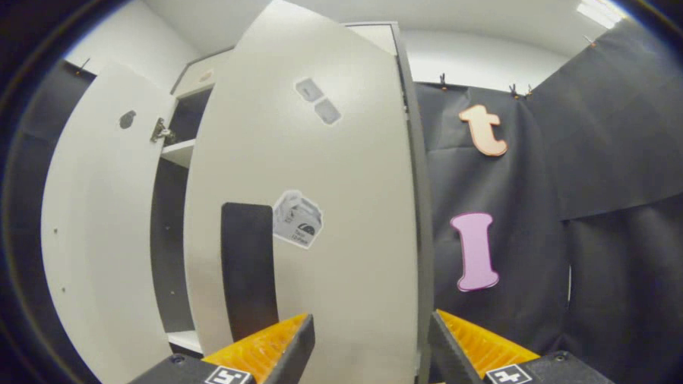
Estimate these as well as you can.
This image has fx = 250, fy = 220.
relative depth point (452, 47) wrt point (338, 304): 89 centimeters.
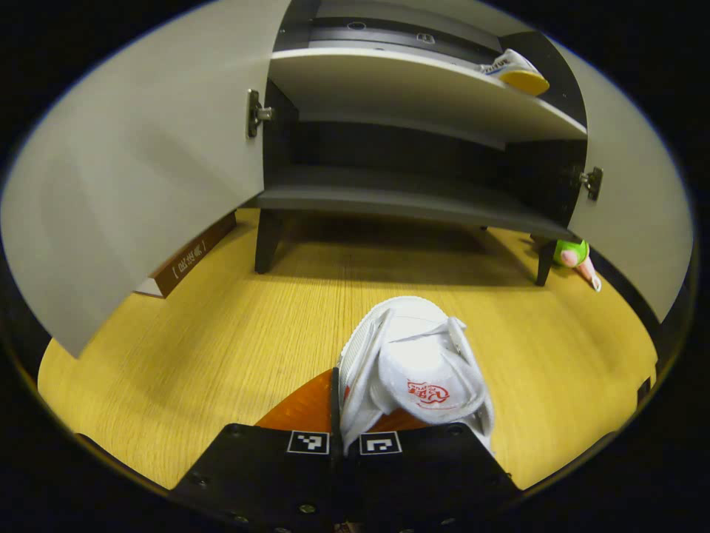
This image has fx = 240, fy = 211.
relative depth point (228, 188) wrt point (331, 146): -25 centimeters.
